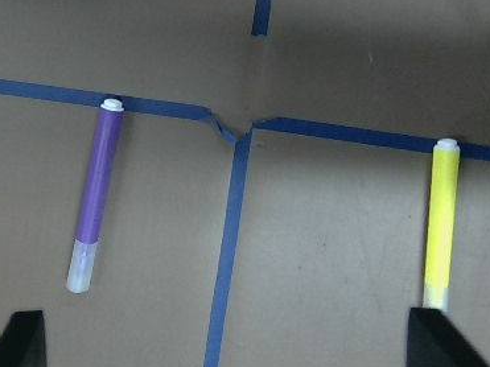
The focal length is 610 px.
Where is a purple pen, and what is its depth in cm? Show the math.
Position in the image: (108, 123)
Edge pixels: (75, 292), (113, 99)
Size in the image = √((113 − 75)² + (292 − 99)²) = 197 px
Physical size ≈ 13.6 cm
Depth = focal length × physical size / size in the image = 610 × 13.6 / 197 = 42.1 cm
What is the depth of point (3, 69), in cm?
40.5
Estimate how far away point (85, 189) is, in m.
0.410
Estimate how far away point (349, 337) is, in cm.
42.0
